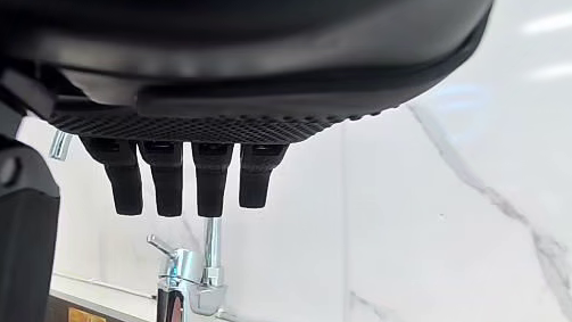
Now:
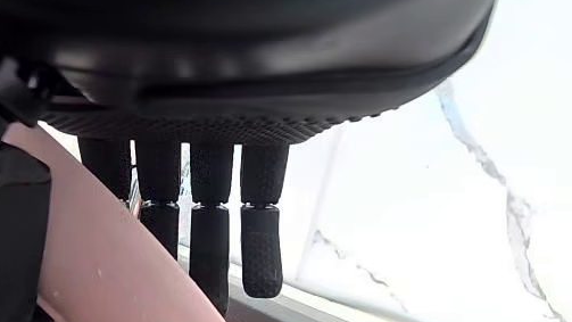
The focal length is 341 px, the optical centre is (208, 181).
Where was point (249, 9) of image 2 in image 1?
on the gripper
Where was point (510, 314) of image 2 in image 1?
out of view
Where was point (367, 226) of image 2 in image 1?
[400, 283]
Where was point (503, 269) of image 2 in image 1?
[548, 313]
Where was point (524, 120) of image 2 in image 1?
[527, 156]
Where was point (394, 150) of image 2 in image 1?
[404, 203]
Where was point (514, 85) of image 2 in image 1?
[507, 123]
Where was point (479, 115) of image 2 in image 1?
[480, 157]
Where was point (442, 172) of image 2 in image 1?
[460, 220]
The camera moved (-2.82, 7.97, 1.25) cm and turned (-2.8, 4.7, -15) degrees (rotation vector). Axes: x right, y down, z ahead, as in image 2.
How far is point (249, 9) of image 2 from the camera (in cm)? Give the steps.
Same point in image 1: it moves with the camera, so can't triangulate
Estimated depth ≈ 4.9 cm
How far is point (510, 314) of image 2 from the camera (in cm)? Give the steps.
Same point in image 1: out of view, so can't triangulate
Estimated depth ≈ 26.3 cm
